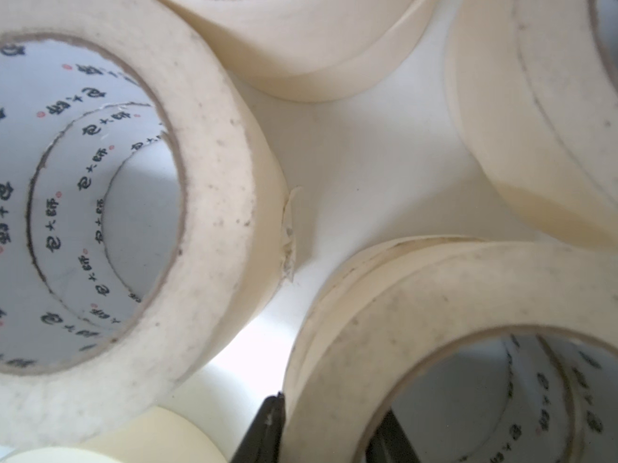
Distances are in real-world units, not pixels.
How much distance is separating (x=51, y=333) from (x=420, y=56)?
6.91 inches

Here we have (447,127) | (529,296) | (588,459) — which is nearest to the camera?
(529,296)

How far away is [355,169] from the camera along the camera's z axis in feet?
0.48

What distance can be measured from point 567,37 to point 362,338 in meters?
0.08

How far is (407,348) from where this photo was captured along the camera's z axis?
67 mm

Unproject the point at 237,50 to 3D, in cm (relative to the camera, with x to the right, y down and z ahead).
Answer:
(-2.2, -5.2, 9.9)

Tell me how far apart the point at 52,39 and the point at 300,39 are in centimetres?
6.5

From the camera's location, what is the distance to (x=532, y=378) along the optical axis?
122 millimetres

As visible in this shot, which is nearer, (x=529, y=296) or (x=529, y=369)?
(x=529, y=296)

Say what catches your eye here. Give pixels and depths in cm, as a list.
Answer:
- gripped roll (459, 293): 6.6 cm

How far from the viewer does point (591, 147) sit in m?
0.07

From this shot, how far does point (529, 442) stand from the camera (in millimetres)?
117

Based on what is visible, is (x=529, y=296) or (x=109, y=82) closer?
(x=529, y=296)

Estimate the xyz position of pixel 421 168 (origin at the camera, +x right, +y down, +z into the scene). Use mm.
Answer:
(52, -27, 145)

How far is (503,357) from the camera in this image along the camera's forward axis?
5.42 inches

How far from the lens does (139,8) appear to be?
0.08 meters

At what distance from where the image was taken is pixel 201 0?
0.08 meters

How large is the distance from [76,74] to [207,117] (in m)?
0.05
